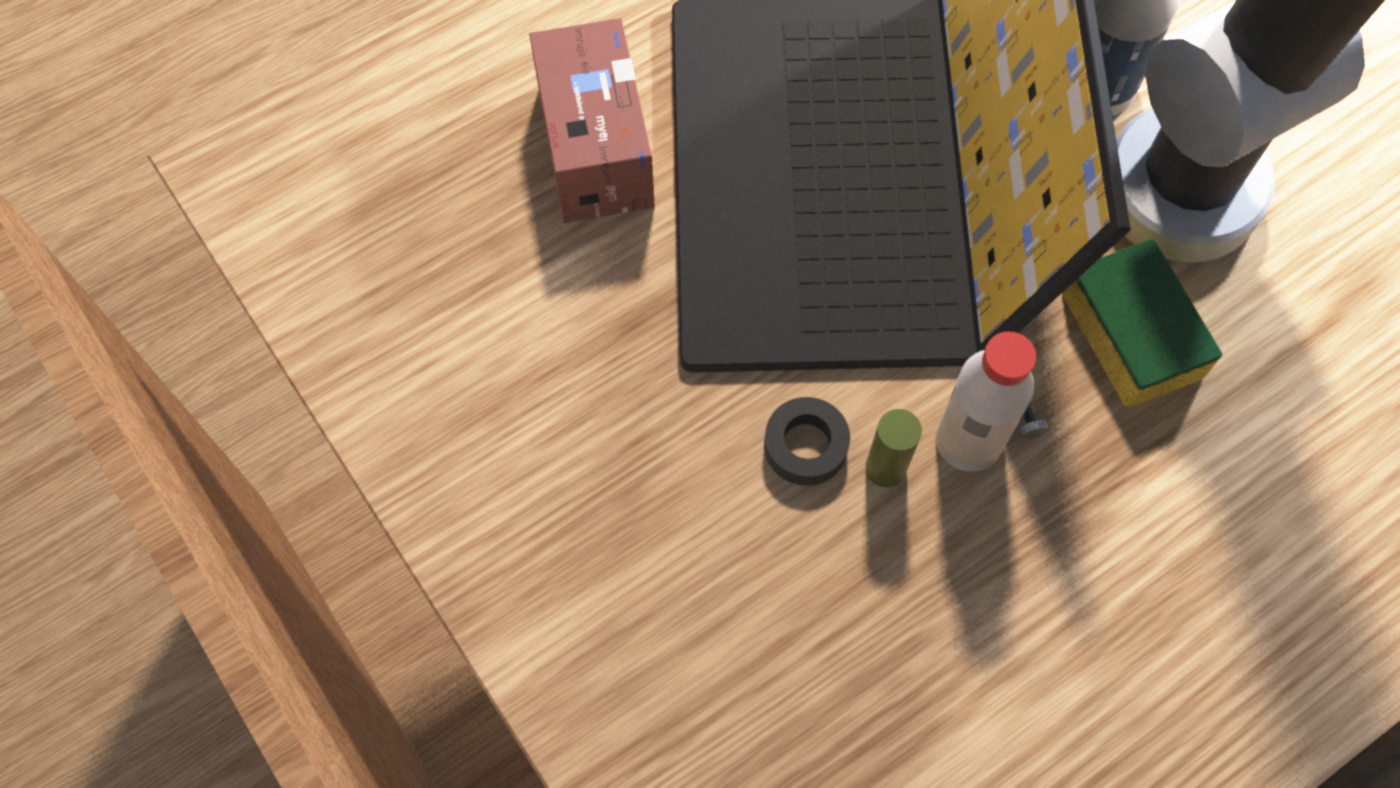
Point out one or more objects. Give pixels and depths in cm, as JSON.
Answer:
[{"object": "bolt", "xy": [1032, 425], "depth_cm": 97.8}]

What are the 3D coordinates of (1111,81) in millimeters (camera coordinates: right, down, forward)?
(299, -227, 1051)

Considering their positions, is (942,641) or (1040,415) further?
(1040,415)

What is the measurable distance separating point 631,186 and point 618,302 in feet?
0.27

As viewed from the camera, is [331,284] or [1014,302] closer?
[1014,302]

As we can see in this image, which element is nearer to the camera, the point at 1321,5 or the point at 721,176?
the point at 1321,5

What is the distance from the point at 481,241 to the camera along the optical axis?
1.05 m

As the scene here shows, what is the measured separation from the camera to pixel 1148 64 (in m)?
0.94

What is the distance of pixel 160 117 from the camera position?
1860 millimetres

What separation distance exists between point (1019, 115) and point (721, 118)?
0.23 m

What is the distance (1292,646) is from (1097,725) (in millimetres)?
141

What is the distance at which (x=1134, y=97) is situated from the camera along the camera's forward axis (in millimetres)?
1093

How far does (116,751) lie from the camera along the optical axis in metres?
1.55

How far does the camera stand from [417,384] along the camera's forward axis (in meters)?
1.01

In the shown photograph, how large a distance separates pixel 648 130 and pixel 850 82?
156mm

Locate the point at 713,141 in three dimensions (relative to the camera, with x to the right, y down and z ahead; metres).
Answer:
(0.010, -0.187, 1.071)

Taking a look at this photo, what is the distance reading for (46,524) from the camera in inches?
64.93

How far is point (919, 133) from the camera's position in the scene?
1.07 metres
